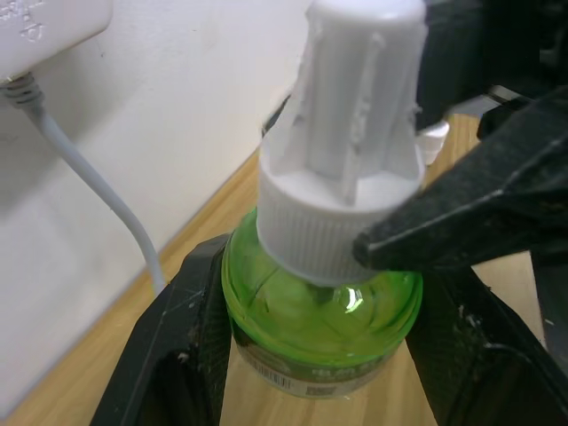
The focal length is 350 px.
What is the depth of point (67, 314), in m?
0.20
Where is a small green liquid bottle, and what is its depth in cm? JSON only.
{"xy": [316, 341], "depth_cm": 6.3}
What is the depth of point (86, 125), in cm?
17.7
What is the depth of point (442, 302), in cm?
6.6
